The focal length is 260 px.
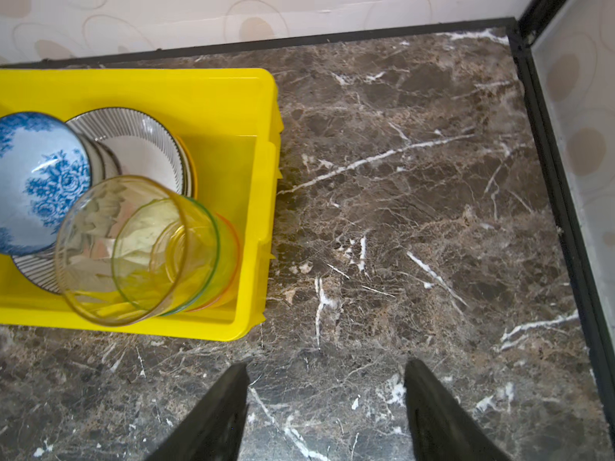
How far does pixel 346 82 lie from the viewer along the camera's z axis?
0.364 meters

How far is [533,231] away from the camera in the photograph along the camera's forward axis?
0.942 ft

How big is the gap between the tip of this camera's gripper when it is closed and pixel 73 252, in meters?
0.165

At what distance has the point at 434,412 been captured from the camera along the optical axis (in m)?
0.067

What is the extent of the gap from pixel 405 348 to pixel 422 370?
22.4 centimetres

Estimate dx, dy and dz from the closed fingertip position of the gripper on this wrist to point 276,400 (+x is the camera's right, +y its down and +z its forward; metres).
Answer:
(-0.038, 0.124, 0.193)

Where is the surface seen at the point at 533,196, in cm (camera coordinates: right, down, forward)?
(27.7, -3.9, 29.6)

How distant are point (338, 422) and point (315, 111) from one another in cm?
35.7

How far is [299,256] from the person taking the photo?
1.046ft

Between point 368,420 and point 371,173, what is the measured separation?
0.264 m

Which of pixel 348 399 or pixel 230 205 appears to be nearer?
pixel 348 399

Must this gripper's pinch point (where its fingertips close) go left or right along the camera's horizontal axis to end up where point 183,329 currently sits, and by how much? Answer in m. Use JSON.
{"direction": "left", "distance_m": 0.106}

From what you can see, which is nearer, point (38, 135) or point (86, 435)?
point (38, 135)

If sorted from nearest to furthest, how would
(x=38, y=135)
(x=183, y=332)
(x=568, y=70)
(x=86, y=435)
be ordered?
(x=183, y=332), (x=38, y=135), (x=86, y=435), (x=568, y=70)

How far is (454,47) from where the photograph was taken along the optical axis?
35.4cm

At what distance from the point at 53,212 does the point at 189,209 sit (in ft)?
0.700

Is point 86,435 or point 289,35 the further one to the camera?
point 289,35

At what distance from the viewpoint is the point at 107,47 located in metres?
0.444

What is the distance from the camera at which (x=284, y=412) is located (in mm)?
284

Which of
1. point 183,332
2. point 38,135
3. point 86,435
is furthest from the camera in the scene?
point 86,435

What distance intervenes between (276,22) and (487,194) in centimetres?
38.6

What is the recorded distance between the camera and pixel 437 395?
7.2 centimetres

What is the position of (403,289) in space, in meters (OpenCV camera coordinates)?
(0.113, 0.064, 0.294)

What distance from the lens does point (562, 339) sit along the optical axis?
10.23 inches

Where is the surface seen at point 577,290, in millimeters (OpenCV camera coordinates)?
(314, 65, 278)

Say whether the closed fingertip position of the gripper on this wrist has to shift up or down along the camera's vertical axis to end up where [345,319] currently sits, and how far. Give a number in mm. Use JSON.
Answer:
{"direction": "down", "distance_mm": 45}

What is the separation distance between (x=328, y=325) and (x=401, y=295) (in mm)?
89
